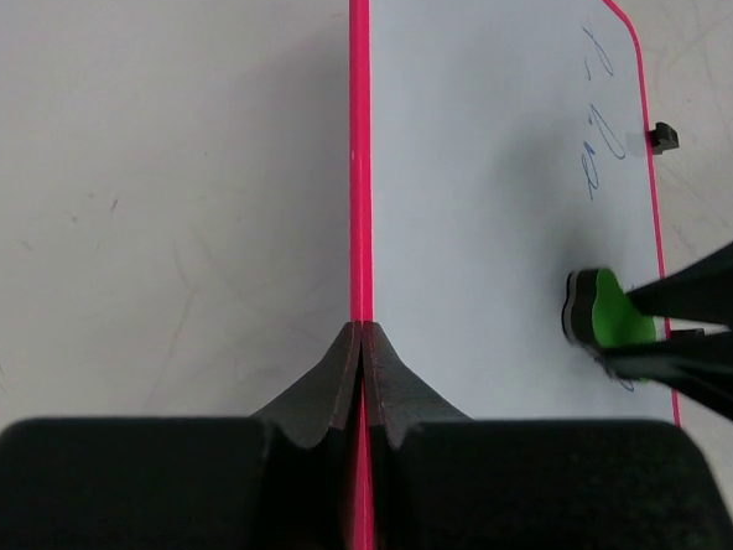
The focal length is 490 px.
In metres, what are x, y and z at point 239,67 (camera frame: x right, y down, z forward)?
(-0.096, -0.157, 0.367)

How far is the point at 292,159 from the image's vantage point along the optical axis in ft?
1.172

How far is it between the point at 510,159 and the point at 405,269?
0.094m

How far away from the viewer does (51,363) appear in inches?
12.80

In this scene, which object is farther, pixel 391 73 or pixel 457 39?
pixel 457 39

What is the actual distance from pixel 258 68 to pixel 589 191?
0.254 m

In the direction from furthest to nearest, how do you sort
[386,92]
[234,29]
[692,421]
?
1. [234,29]
2. [692,421]
3. [386,92]

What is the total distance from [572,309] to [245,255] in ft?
0.711

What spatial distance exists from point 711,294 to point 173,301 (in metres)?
0.313

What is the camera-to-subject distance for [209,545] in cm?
2.9

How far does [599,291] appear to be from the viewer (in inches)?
9.20

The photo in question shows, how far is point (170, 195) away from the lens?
349mm

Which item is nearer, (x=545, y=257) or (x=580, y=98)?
(x=545, y=257)

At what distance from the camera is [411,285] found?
0.574 feet

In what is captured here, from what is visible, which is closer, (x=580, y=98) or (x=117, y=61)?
(x=580, y=98)

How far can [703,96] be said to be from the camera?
1.248 ft

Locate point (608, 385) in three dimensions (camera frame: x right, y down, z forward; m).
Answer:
(0.130, 0.059, 0.258)

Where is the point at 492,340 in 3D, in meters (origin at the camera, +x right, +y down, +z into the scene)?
(0.052, 0.027, 0.201)

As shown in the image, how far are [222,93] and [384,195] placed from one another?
246mm

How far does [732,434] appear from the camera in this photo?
13.38 inches

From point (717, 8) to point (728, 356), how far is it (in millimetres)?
354

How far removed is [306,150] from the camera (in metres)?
0.359

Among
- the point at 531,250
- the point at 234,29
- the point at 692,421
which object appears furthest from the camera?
the point at 234,29
